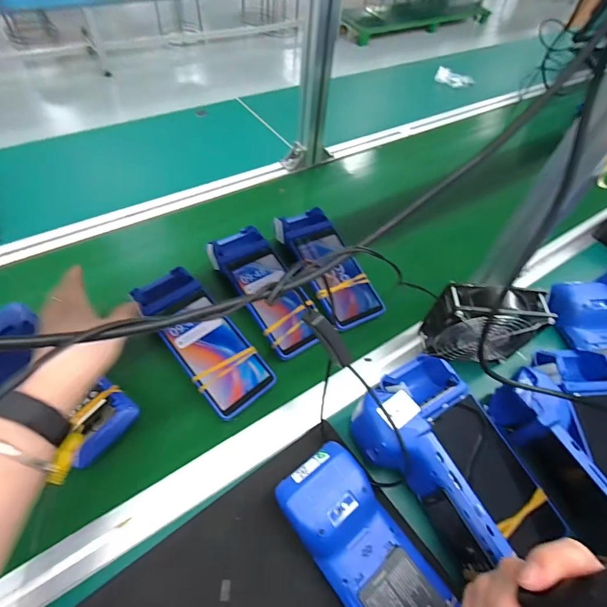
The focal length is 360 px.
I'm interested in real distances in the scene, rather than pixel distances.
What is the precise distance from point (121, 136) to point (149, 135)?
5.7 cm

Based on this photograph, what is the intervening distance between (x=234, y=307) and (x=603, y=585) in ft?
0.77

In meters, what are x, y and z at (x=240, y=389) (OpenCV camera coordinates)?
(-0.075, 0.103, 0.425)

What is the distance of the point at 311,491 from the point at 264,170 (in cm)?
60.3

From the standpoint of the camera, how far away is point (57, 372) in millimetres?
287

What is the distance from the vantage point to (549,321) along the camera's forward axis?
400mm

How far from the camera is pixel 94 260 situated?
598 mm

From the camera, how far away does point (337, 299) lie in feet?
1.68

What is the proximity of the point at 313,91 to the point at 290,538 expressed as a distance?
655mm

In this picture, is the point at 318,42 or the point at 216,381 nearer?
the point at 216,381

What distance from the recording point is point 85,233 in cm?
59.8

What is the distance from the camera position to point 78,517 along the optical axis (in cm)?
35.3

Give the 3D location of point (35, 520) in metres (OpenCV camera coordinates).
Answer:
(-0.200, 0.161, 0.266)

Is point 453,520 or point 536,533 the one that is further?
point 536,533

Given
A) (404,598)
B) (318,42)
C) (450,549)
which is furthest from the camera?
(318,42)

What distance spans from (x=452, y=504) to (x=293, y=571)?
0.16 meters

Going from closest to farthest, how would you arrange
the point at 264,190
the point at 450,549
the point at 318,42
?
the point at 450,549 → the point at 318,42 → the point at 264,190

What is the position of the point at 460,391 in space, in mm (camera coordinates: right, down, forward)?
(181, 101, 410)

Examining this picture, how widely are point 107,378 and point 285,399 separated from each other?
0.690ft

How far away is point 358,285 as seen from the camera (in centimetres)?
52.6

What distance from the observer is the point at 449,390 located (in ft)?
1.37

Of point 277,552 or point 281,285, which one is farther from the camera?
point 277,552

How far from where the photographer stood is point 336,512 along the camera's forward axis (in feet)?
1.04
